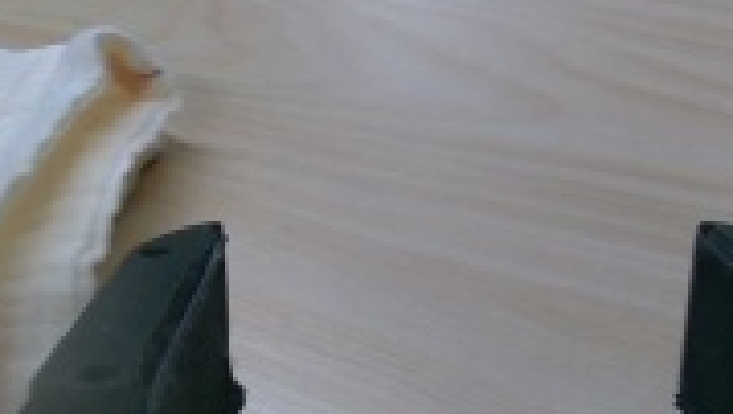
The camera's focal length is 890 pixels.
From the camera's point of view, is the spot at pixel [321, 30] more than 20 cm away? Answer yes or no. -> Yes
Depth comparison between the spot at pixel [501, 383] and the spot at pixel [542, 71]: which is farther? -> The spot at pixel [542, 71]
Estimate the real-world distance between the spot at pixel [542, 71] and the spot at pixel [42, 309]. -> Approx. 13.5 cm
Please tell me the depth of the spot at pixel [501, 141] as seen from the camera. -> Approx. 21.4 cm
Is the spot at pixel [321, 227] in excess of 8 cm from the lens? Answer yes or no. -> Yes
